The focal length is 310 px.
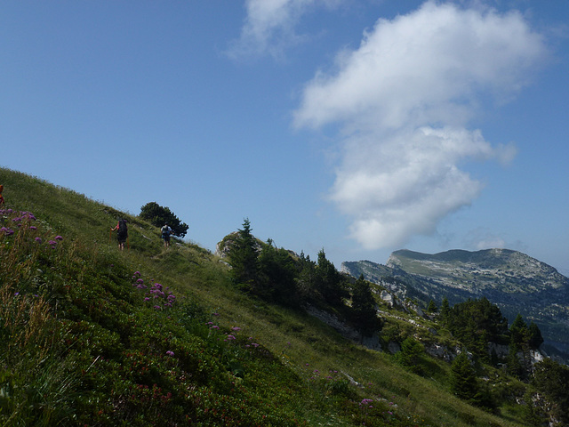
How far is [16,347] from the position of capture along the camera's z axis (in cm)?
421

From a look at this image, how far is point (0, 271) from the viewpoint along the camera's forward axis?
6258 millimetres

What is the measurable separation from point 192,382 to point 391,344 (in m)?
50.5

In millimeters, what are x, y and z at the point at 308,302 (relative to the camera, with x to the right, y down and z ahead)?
(3246, 11863, 40531)

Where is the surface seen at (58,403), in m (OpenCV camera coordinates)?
(-2.78, 2.33, 3.75)

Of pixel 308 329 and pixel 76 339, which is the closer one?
pixel 76 339

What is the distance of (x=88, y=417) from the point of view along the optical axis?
3.83m

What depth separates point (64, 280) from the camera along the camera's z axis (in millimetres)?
7422

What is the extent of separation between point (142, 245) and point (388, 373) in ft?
80.2

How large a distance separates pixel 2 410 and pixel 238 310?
2040 centimetres

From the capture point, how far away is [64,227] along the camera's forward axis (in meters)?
16.5

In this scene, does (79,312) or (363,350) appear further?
(363,350)

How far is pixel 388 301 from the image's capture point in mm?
78750

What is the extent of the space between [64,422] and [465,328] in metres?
90.0

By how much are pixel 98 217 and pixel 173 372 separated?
2616cm

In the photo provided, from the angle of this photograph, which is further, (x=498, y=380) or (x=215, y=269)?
(x=498, y=380)

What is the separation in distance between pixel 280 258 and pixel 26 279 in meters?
31.9

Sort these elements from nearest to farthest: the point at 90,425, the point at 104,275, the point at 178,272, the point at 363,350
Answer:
1. the point at 90,425
2. the point at 104,275
3. the point at 178,272
4. the point at 363,350

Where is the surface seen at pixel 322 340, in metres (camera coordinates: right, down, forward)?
(3.49, 11.70, 28.19)

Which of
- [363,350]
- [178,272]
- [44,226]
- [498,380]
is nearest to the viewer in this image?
[44,226]

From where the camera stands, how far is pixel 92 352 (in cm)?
518

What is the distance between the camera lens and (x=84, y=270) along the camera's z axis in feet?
29.2

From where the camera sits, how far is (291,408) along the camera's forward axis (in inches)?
312
